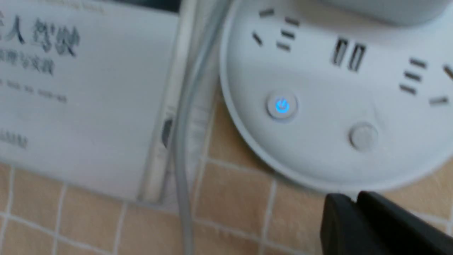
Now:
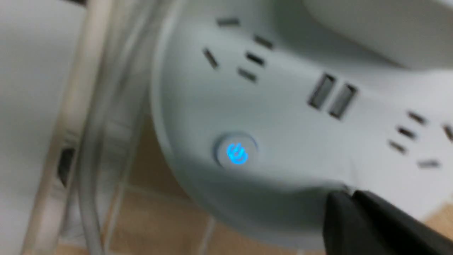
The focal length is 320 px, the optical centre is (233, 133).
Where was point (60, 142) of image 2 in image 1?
[163, 114]
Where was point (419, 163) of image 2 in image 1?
[430, 101]
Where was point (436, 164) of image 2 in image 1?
[446, 100]
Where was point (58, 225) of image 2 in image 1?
[160, 179]
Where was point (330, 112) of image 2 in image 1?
[348, 67]
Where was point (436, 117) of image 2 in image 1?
[434, 60]
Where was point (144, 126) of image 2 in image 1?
[217, 110]
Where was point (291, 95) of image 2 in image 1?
[317, 59]
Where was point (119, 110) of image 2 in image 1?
[199, 100]
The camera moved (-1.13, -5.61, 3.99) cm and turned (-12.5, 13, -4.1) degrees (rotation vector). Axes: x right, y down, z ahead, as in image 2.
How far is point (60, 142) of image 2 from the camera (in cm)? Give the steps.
Match in image 1: (163, 114)
Lens distortion: small
With the camera's turn undone = (163, 114) rotated by (12.5, -13, 4.1) degrees = (81, 28)
Parallax in y = 28 - 142 = -114 px
Pixels from centre = 28 - 133 = -105 px
Depth = (focal length * move down - pixels from centre * move ahead) / parallax = (320 * (-5.61) - (-105) * 3.99) / (-114) = (-1795.2 - (-418.95)) / (-114) = -1376.25 / (-114) = 12.1 cm
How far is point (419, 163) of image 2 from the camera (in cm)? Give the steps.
Match in image 1: (430, 101)
Lens distortion: small
With the camera's turn undone = (430, 101) rotated by (12.5, -13, 4.1) degrees = (350, 46)
Parallax in y = 46 - 163 = -117 px
Pixels from centre = 46 - 133 = -87 px
Depth = (focal length * move down - pixels from centre * move ahead) / parallax = (320 * (-5.61) - (-87) * 3.99) / (-117) = (-1795.2 - (-347.13)) / (-117) = -1448.07 / (-117) = 12.4 cm
